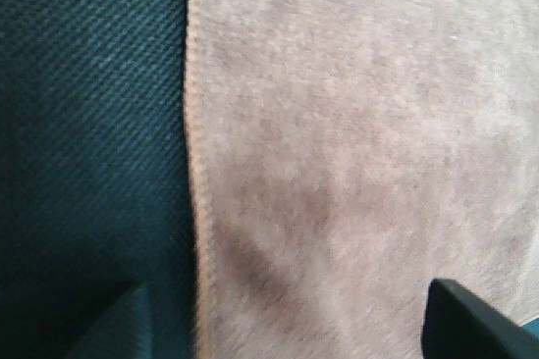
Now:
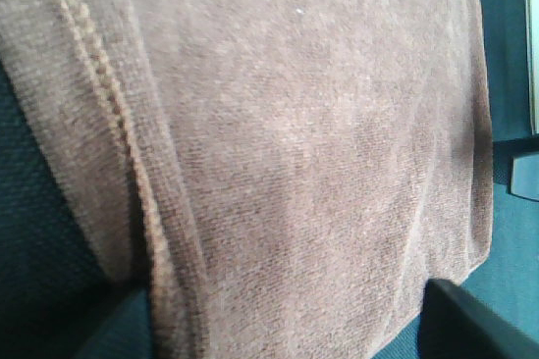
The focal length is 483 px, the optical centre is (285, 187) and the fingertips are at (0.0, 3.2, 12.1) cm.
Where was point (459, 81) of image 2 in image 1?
out of view
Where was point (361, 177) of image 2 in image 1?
[495, 179]
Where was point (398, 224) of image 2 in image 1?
[525, 226]
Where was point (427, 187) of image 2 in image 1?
out of view
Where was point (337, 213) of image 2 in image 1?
[473, 205]
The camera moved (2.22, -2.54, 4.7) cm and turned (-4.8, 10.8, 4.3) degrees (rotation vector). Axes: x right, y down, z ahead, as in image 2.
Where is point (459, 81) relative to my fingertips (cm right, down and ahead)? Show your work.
Match in image 1: out of view, so can't triangulate
Depth ≈ 28.2 cm
Right of the camera = (x - centre x) × depth / focal length = (459 - 285) × 28.2 / 483 = 10.2 cm
Down from the camera = (y - centre y) × depth / focal length = (81 - 187) × 28.2 / 483 = -6.2 cm
Offset = (right, down, depth) - fingertips = (10.2, -6.2, 28.2) - (0.0, 3.2, 12.1) = (10.2, -9.4, 16.1) cm
Between the fingers? no
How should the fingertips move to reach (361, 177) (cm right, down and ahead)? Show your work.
Match in image 1: (495, 179)
Lens distortion: small
Without the rotation = (495, 179) rotated by (4.8, -10.8, -4.3) degrees = (392, 128)
Disparity in y = 128 - 177 = -49 px
Pixels from centre = 128 - 187 = -59 px
Depth = (focal length × move down - pixels from centre × move ahead) / disparity = (483 × (-2.54) - (-59) × 4.7) / (-49) = (-1226.82 - (-277.3)) / (-49) = -949.52 / (-49) = 19.4 cm
Right of the camera = (x - centre x) × depth / focal length = (361 - 285) × 19.4 / 483 = 3.1 cm
Down from the camera = (y - centre y) × depth / focal length = (177 - 187) × 19.4 / 483 = -0.4 cm
Offset = (right, down, depth) - fingertips = (3.1, -0.4, 19.4) - (0.0, 3.2, 12.1) = (3.1, -3.6, 7.3) cm
Between the fingers? no
